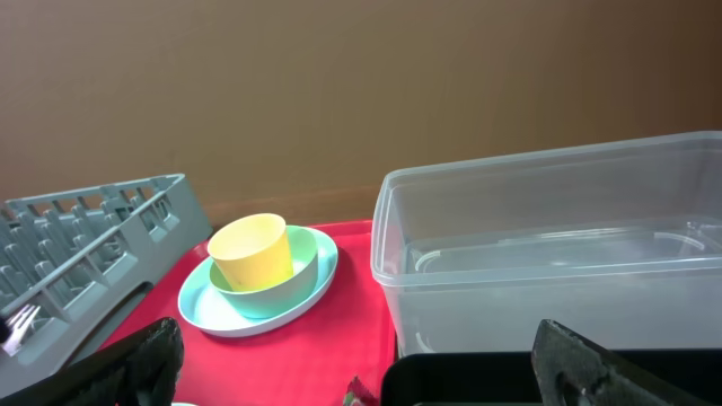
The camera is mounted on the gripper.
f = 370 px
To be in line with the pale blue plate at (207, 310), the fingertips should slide 16.6 cm left.
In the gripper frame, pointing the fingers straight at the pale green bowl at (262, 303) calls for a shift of 9.1 cm left and 16.0 cm down.
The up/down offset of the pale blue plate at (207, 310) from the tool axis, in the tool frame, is 20.2 cm down.
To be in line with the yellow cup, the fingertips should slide 10.3 cm left.
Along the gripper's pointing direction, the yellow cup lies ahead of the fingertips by 22.2 cm.
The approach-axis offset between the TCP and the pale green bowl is 20.2 cm.
